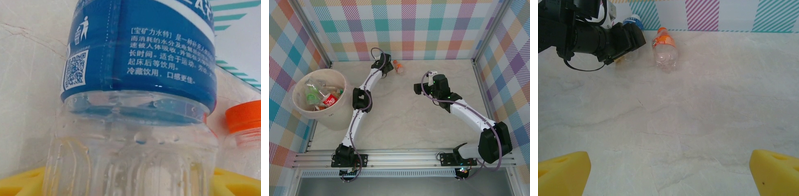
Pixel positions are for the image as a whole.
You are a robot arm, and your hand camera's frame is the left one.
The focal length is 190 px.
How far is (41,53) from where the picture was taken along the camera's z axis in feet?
0.345

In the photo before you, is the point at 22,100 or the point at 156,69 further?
the point at 22,100

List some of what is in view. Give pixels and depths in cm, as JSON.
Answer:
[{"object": "sports-drink bottle", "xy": [132, 131], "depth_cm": 6.1}, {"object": "blue label", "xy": [138, 61], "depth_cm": 6.2}]

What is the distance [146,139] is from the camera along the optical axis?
0.061 meters

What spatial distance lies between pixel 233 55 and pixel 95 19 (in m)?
0.132

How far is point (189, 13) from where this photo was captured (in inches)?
2.83

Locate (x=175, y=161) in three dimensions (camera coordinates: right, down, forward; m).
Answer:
(0.015, 0.021, 0.061)

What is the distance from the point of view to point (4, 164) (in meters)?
0.085

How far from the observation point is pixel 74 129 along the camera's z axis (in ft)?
0.214

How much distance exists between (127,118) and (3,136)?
0.068 m

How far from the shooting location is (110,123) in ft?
0.205

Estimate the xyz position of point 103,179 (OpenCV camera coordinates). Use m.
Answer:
(-0.009, 0.025, 0.057)

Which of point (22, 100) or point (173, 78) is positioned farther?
point (22, 100)

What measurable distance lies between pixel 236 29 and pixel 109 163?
0.134m

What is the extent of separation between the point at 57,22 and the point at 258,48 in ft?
0.478

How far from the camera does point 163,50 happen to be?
0.064 m

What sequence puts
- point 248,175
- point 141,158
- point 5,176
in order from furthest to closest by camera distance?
1. point 248,175
2. point 5,176
3. point 141,158

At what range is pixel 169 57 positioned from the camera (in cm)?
6.4
